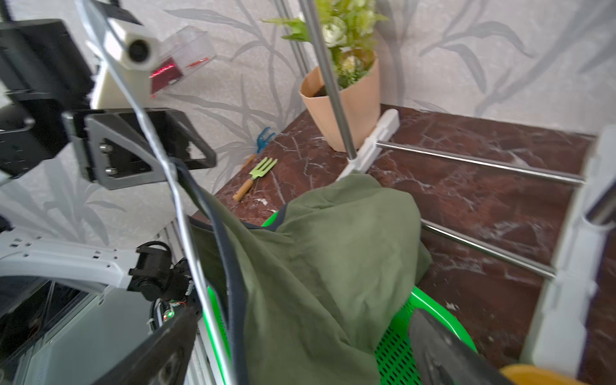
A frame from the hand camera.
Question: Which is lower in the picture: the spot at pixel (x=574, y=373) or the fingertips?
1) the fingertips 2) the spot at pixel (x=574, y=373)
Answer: 2)

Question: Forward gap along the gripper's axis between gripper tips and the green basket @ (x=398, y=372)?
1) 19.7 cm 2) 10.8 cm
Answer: 2)

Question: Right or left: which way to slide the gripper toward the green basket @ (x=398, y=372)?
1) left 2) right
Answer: 2)

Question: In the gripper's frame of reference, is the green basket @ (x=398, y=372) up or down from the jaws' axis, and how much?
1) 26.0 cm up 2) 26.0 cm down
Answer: 2)

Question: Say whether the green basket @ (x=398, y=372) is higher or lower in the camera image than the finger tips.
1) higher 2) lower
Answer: 2)

